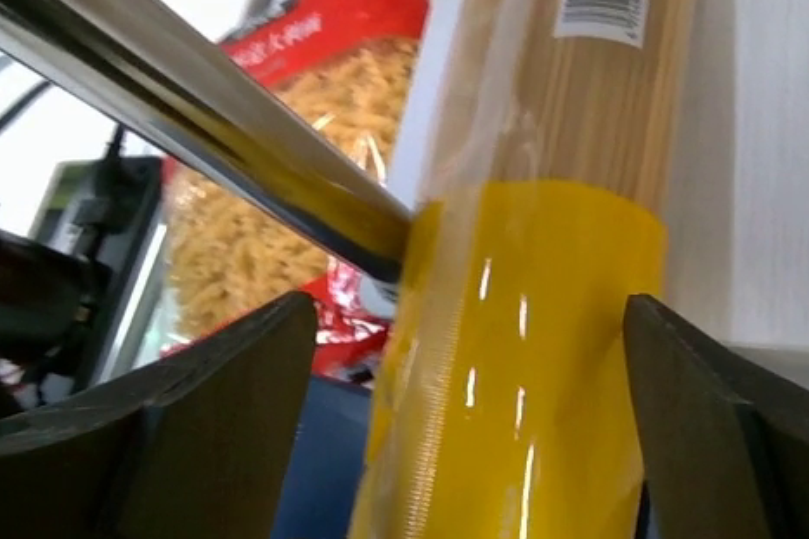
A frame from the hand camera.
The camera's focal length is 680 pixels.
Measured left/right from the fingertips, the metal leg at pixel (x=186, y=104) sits 6 cm left.
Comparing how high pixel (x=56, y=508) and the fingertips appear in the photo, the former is lower.
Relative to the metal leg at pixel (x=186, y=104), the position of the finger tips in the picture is lower.
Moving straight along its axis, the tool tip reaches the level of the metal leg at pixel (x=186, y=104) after 2 cm.
